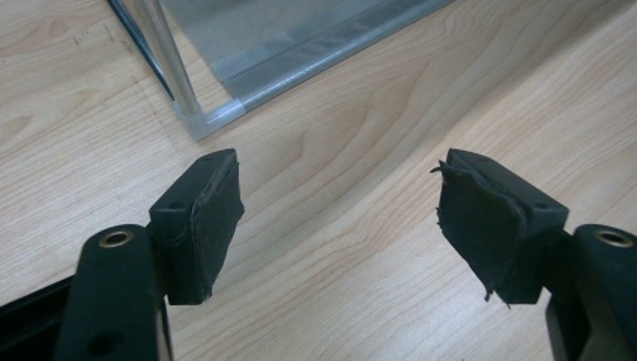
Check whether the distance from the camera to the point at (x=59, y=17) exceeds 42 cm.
No.

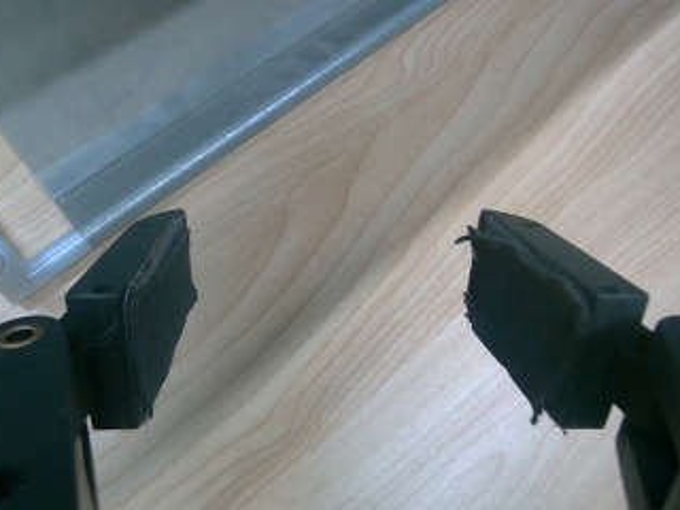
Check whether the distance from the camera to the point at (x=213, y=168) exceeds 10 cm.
Yes.

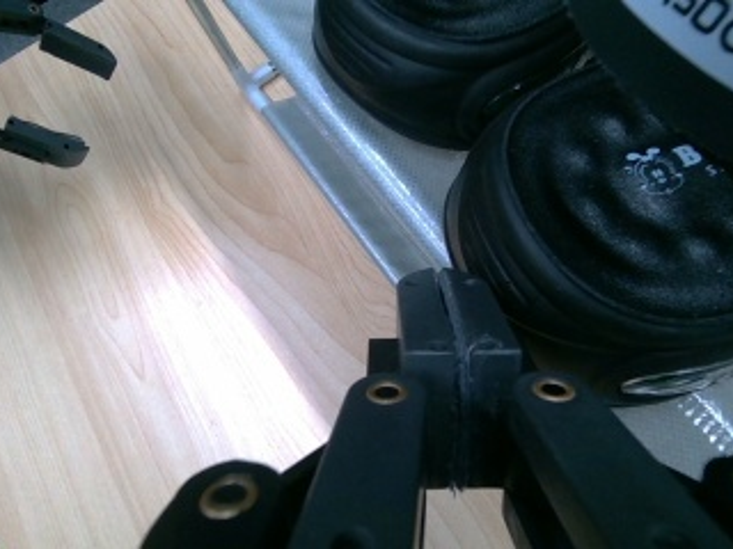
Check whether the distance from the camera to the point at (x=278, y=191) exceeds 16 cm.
Yes.

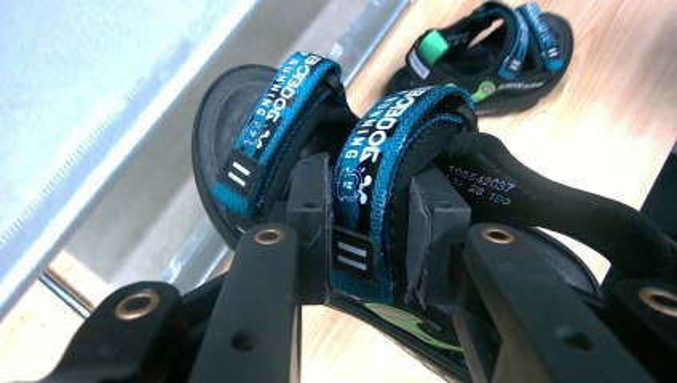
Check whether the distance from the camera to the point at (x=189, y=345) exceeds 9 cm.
No.

